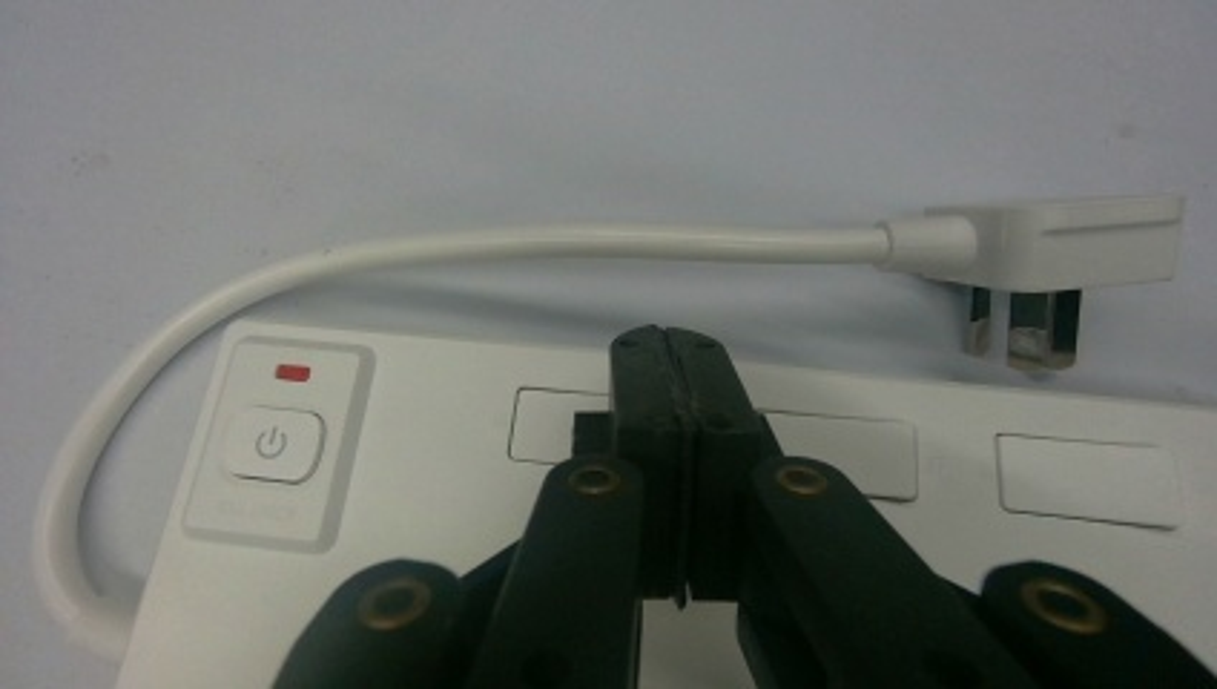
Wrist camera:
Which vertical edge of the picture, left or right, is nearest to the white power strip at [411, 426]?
left

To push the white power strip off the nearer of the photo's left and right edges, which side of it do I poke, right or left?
right

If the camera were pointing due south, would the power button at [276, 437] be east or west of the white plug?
east

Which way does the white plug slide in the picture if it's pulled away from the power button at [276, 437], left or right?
right

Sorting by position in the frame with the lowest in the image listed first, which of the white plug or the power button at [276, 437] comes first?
the power button

